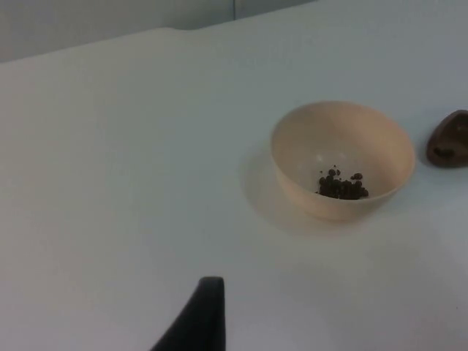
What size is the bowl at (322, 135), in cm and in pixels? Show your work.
Actual size ≈ 14.4 cm
Opposite edges: (276, 175), (410, 142)
Size in the image = √((410 − 276)² + (175 − 142)²) = 138 px
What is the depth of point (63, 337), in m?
0.41
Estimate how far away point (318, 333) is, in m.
0.41
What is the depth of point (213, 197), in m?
0.51
